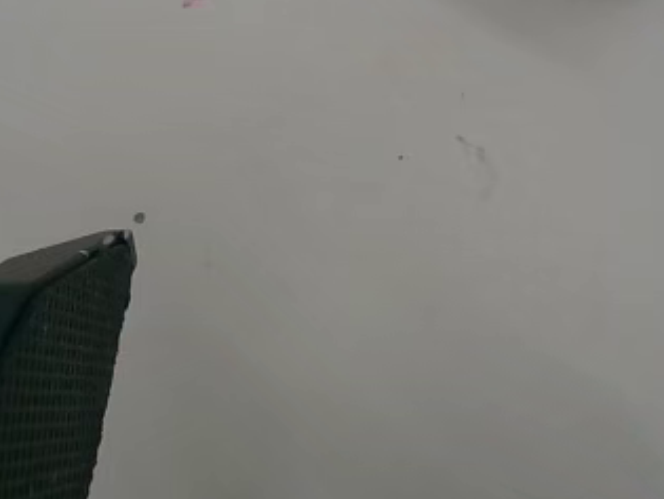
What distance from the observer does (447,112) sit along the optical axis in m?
0.231

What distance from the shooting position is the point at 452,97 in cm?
23.4

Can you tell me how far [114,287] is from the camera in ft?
0.325

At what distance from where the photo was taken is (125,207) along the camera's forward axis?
0.201 m

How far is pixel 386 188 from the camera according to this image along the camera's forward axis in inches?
8.38

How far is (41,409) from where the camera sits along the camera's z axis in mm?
76

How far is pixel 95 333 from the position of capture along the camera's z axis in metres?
0.093

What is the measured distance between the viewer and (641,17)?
261 millimetres

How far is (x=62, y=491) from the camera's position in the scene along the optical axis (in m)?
0.082
